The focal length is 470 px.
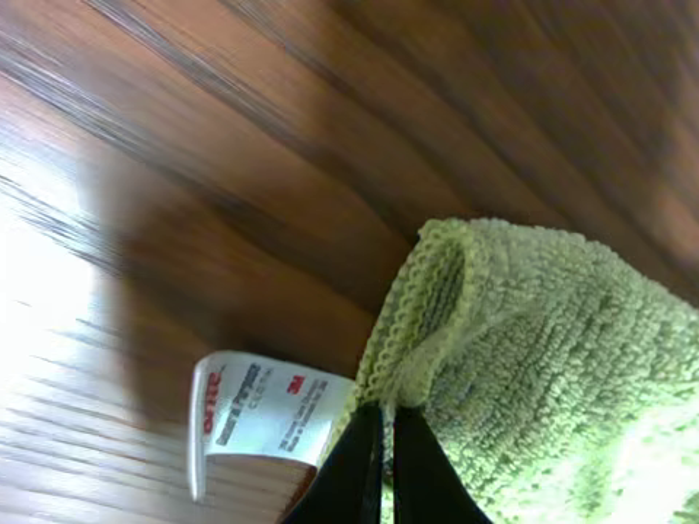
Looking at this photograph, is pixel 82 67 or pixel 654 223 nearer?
pixel 82 67

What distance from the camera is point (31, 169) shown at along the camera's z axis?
7.0 centimetres

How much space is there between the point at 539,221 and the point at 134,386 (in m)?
0.084

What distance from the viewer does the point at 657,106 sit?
95 mm

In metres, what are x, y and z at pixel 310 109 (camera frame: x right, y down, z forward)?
(-0.006, -0.025, 0.077)

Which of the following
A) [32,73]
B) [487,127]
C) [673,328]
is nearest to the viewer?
[32,73]

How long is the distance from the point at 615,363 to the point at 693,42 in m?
0.071

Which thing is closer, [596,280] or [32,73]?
[32,73]

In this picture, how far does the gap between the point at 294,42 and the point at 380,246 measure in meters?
0.037

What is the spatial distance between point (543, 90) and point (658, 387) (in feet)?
0.260

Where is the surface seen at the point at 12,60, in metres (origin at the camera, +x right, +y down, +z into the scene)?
(-0.044, -0.027, 0.065)

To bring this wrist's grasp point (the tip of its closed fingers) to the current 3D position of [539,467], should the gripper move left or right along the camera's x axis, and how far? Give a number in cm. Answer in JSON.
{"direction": "right", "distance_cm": 4.2}

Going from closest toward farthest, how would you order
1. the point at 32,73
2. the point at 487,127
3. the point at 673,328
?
the point at 32,73, the point at 487,127, the point at 673,328

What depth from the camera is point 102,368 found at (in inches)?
3.26

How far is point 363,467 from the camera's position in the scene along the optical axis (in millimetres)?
69

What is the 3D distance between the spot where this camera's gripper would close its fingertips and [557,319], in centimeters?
4.5

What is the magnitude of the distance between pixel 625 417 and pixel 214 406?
0.098 meters

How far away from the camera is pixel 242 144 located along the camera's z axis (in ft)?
0.250

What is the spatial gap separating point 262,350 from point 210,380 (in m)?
0.011

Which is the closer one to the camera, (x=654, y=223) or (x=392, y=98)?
(x=392, y=98)

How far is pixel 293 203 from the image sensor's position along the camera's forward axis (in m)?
0.082

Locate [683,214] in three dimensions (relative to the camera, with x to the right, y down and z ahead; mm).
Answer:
(81, -11, 108)

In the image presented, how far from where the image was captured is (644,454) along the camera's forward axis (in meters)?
0.121

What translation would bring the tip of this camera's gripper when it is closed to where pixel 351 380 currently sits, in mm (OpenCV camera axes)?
(-5, -10, 1)

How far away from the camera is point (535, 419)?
0.108 meters

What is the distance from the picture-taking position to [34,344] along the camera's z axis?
0.257 feet

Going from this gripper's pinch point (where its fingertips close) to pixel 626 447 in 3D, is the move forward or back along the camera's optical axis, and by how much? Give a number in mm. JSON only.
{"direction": "forward", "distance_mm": 24}
